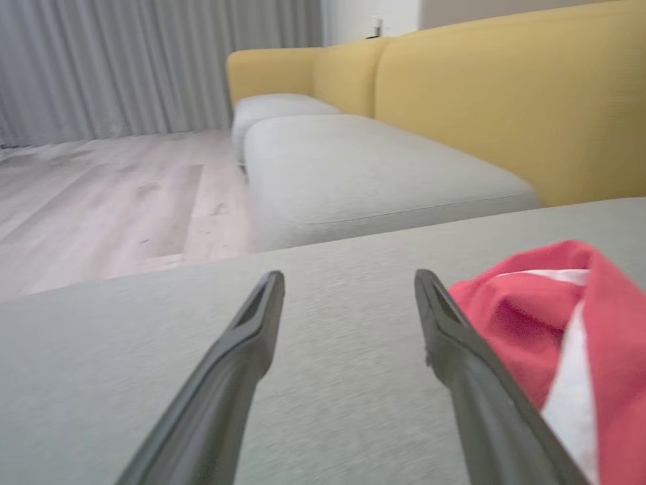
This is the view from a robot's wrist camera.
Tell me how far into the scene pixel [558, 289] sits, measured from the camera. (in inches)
I'd estimate 6.7 inches.
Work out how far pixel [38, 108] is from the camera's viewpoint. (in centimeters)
Roughly 298.9 centimeters from the viewpoint.
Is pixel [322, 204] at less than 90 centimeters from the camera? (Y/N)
Y
